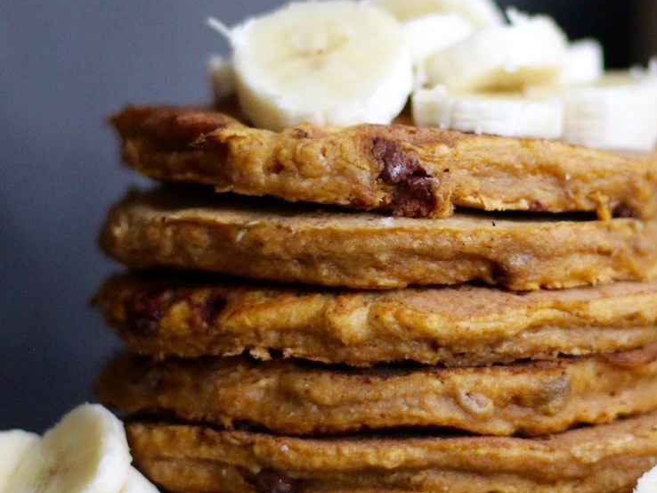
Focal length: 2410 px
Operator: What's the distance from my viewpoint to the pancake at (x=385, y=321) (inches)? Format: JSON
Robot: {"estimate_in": 16}
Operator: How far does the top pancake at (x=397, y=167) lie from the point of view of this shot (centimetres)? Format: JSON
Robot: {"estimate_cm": 42}
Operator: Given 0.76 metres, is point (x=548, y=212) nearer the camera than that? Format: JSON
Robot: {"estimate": true}
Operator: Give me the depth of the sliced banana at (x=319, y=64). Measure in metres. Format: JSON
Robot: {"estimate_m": 0.44}
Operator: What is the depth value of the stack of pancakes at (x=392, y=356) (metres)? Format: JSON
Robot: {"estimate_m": 0.42}
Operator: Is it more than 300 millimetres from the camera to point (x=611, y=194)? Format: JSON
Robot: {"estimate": true}
